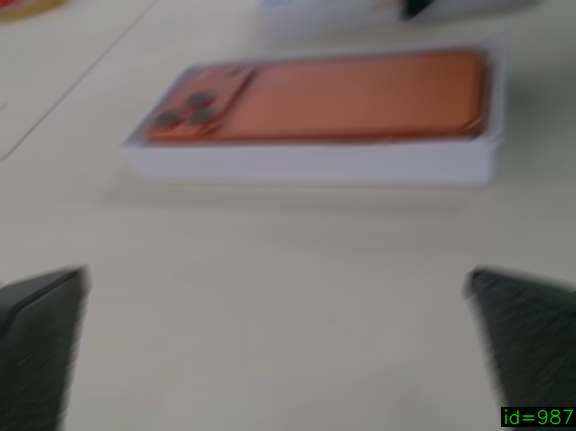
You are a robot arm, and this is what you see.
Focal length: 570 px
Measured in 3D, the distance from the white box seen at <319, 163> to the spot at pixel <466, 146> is 6 centimeters.
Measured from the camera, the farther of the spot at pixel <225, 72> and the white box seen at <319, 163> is the spot at pixel <225, 72>.
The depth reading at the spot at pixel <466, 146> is 22 centimeters.
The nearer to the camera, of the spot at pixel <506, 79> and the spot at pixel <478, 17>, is the spot at pixel <506, 79>.
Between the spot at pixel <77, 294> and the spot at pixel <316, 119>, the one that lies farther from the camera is the spot at pixel <316, 119>.
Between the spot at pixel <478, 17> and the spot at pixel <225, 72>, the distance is 16 centimeters.
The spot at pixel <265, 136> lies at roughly 25 centimeters from the camera.
